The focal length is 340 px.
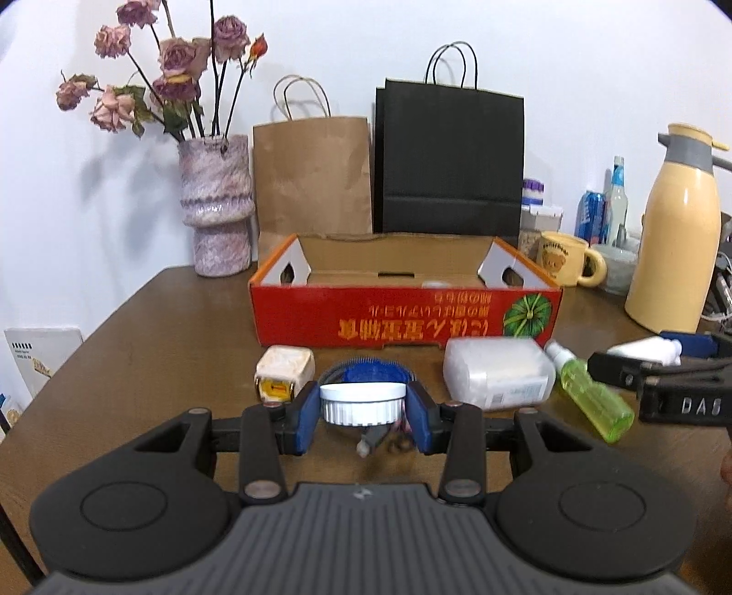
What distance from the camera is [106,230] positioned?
0.598 metres

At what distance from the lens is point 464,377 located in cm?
25.0

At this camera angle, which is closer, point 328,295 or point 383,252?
point 328,295

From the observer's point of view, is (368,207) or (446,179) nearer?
(446,179)

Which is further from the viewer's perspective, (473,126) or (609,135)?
(609,135)

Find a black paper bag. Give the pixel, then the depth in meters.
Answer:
(451, 156), 0.515 meters

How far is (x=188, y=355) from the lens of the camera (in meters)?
0.335

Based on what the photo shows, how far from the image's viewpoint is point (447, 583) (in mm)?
36

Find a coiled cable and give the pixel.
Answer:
(371, 371)

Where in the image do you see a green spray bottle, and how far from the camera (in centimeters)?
(590, 398), 23.1 centimeters

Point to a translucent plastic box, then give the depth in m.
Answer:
(499, 373), 0.248 m

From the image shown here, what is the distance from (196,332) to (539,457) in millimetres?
397

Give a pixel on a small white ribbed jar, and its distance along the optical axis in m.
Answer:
[363,405], 0.133 m

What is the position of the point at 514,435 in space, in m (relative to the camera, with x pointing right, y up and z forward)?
(0.047, -0.041, 0.094)

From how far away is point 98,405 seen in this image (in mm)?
245

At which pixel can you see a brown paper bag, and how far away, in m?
[314,174], 0.552 m

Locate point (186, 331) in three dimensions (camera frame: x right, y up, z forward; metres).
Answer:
(-0.220, -0.031, 0.383)

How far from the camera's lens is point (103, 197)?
1.859 feet

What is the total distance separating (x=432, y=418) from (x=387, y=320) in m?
0.235

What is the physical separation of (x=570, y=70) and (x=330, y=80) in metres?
0.558

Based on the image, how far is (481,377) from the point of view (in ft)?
0.802

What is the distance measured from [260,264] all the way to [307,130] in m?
0.254

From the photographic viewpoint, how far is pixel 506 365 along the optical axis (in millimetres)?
255
